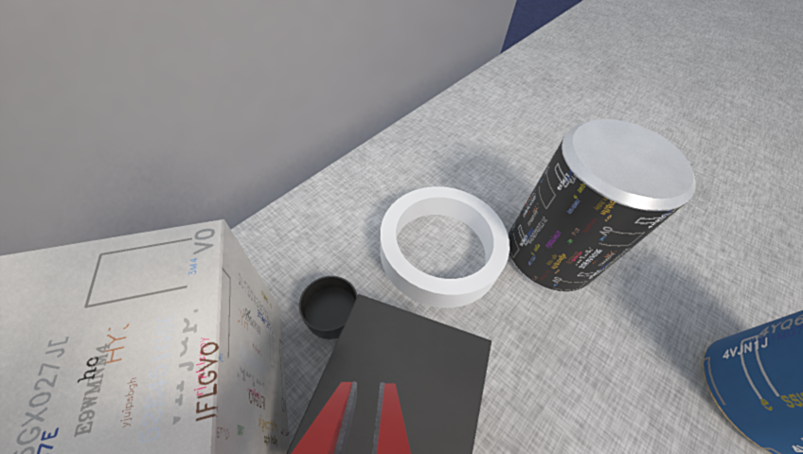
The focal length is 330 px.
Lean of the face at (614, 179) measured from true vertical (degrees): 90
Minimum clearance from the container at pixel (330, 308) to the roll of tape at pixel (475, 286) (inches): 1.2
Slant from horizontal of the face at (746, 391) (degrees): 90
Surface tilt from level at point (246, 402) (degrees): 90
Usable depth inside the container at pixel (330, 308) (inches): 0.6
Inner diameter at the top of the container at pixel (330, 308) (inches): 1.4
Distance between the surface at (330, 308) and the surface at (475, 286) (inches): 4.1
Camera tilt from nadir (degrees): 36
